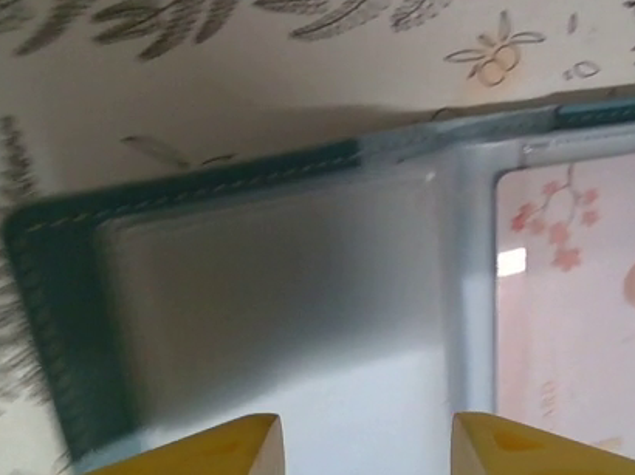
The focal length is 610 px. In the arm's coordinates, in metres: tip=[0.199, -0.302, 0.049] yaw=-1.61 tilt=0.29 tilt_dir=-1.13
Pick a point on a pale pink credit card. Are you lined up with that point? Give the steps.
Pale pink credit card: pixel (631, 296)
Spot straight below the gripper: (326, 340)
Gap right in the picture ≈ 0.067 m
Gap up in the picture ≈ 0.004 m
Picture right, in the arm's axes = (cos(yaw), sin(yaw)) = (cos(-1.61), sin(-1.61)) = (-0.039, -0.999)
Picture up, in the arm's axes = (-sin(yaw), cos(yaw)) = (0.999, -0.039)
Move = gap right * picture right + gap up * picture up = 0.067 * (-0.039, -0.999) + 0.004 * (0.999, -0.039) = (0.001, -0.067) m
New position = tip + move = (0.199, -0.302) + (0.001, -0.067) = (0.200, -0.369) m
Distance to move = sqrt(0.001^2 + (-0.067)^2) = 0.067 m
Lined up (within 0.02 m)? 0.067 >= 0.02, so no
